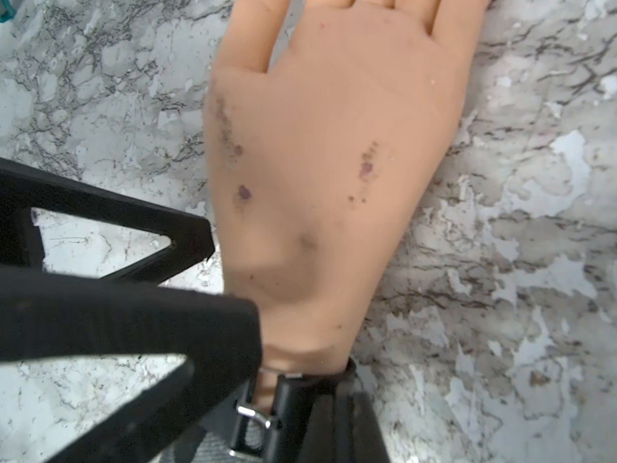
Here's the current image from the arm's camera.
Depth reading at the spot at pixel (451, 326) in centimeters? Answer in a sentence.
The spot at pixel (451, 326) lies at roughly 11.8 centimeters from the camera.
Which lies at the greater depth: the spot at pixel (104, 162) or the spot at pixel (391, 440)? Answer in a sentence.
Comparing the spot at pixel (391, 440) and the spot at pixel (104, 162), the more distant object is the spot at pixel (104, 162).
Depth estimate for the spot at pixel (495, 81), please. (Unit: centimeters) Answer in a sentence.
From the viewpoint of this photo, the spot at pixel (495, 81) is 11.4 centimeters away.
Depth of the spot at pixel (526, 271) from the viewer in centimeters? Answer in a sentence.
The z-distance from the camera to the spot at pixel (526, 271) is 10.7 centimeters.
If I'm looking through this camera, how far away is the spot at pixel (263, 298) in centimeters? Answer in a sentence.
Relative to the camera, the spot at pixel (263, 298) sits at a depth of 10.3 centimeters.
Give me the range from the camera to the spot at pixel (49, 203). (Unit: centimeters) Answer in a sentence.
The spot at pixel (49, 203) has a depth from the camera of 10.7 centimeters.
